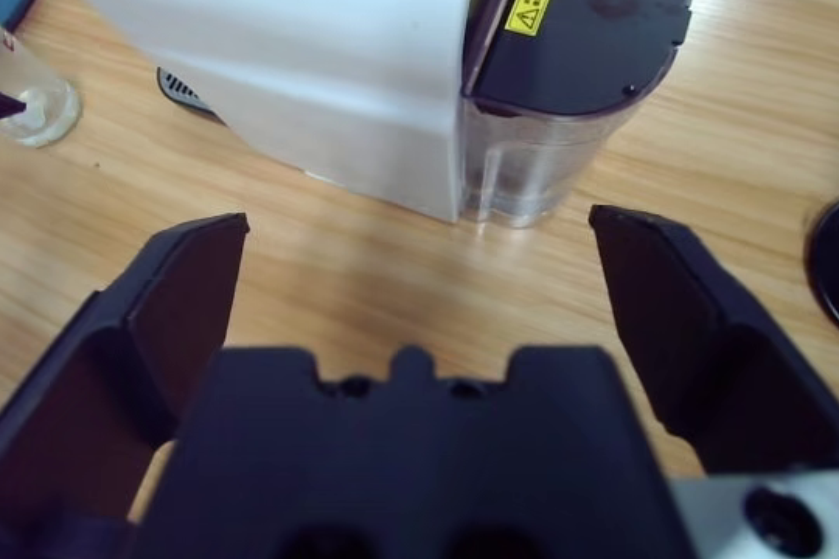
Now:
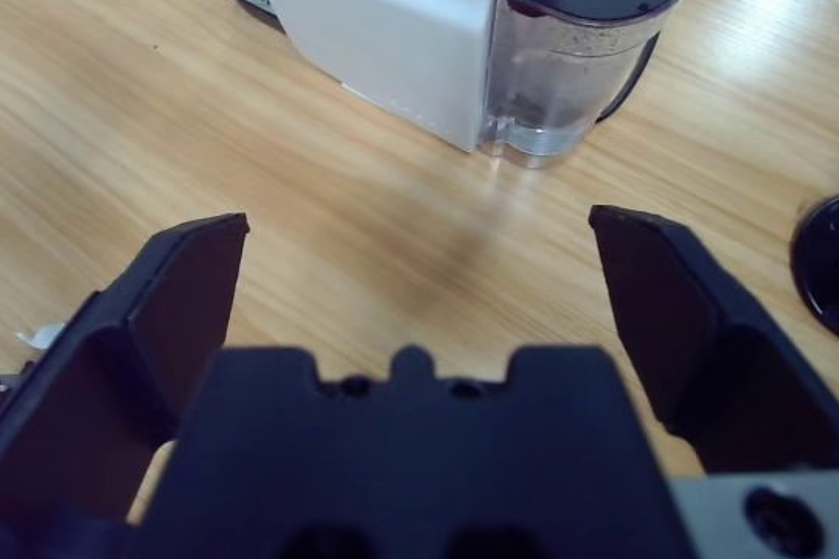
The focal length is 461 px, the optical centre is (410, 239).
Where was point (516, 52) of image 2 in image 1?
[491, 145]
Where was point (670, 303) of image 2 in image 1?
on the gripper
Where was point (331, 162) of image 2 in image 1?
[309, 258]
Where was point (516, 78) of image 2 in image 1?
[494, 164]
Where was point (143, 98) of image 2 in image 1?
[94, 224]
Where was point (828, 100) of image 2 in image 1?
[808, 99]
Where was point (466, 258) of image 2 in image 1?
[473, 338]
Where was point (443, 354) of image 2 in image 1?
hidden
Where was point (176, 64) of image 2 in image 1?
[123, 180]
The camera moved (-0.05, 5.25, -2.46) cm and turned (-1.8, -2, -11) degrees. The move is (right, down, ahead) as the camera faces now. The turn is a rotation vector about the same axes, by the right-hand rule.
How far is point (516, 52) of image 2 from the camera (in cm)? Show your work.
Same point in image 1: (491, 145)
Lens distortion: small
With the camera's turn undone = (491, 145) rotated by (1.8, 2, 11) degrees = (526, 148)
Disparity in y = 148 − 52 = 96 px
Pixels from centre = 148 − 239 = -91 px
Depth = (focal length × move down − pixels from centre × move ahead) / disparity = (461 × 5.25 − (-91) × (-2.46)) / 96 = (2420.25 − 223.86) / 96 = 2196.39 / 96 = 22.9 cm
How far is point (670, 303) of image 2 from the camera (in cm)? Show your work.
Same point in image 1: it moves with the camera, so can't triangulate
Depth by eye ≈ 8.7 cm
